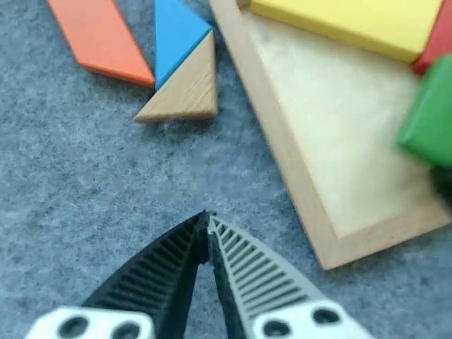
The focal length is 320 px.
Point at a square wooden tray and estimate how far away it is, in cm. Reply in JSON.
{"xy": [276, 138], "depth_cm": 12.3}
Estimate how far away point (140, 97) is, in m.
0.139
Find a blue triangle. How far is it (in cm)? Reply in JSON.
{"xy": [176, 32], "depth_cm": 13.0}
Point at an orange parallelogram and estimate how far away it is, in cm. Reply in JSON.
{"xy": [98, 35], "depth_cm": 13.3}
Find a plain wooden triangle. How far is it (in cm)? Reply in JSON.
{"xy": [186, 92], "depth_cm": 12.7}
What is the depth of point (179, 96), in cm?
12.7
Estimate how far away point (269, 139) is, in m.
0.124
